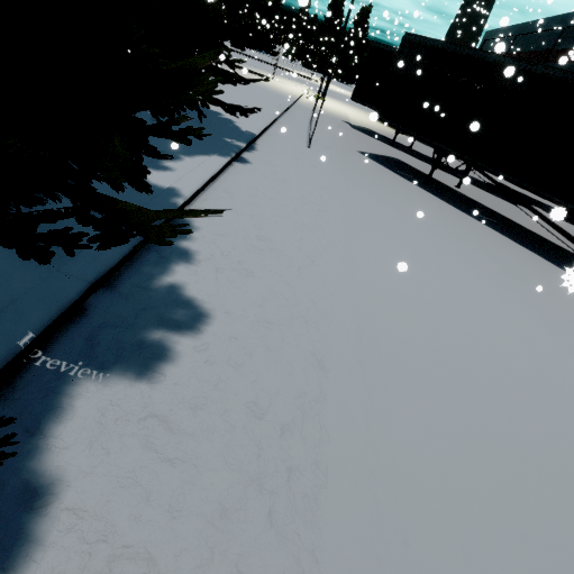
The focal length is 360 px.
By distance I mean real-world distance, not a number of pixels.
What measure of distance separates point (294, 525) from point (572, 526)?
2559 mm

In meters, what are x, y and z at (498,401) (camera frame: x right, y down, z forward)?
(2.48, 1.34, 4.13)

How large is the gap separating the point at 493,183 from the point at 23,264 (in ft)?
68.7

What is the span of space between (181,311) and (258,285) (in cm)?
111

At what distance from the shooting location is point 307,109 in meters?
20.3

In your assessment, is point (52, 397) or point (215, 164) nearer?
point (52, 397)

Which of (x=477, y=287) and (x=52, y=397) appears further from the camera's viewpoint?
(x=477, y=287)

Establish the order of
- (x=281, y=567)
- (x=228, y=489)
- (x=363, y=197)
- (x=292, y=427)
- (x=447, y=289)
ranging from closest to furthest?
(x=281, y=567) < (x=228, y=489) < (x=292, y=427) < (x=447, y=289) < (x=363, y=197)

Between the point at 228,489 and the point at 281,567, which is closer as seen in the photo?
the point at 281,567

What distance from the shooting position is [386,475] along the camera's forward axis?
115 inches

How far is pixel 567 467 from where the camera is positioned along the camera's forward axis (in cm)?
358

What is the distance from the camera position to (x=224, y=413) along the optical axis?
9.33 feet

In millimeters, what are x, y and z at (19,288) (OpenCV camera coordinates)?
(-2261, 11, 3095)

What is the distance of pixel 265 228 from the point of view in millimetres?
5885

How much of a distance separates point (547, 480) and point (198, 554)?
10.8 feet

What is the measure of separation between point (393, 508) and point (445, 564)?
460 mm

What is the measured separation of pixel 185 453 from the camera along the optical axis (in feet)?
8.16

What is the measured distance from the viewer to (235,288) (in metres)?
4.26

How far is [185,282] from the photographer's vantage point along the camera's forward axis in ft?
13.3

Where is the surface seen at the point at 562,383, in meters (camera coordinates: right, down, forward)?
(3.82, 1.34, 4.87)

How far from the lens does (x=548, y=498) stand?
3.20 metres

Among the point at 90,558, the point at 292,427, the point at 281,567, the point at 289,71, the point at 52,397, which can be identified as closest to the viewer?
the point at 90,558

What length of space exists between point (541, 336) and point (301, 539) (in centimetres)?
555
